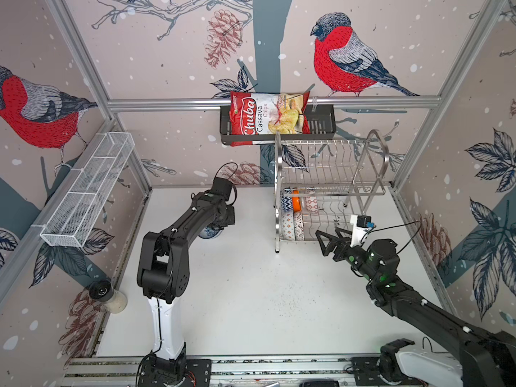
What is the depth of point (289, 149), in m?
1.164
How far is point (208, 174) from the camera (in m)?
1.260
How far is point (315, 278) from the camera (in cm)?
94.2
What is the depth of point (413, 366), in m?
0.593
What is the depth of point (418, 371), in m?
0.581
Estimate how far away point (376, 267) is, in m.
0.652
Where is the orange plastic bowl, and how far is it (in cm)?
(297, 205), 101.3 cm
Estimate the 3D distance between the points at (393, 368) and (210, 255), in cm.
66.7
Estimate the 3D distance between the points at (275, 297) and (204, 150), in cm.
68.7
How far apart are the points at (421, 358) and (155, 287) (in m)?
0.596
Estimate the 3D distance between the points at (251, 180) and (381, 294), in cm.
80.8
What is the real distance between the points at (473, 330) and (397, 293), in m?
0.158
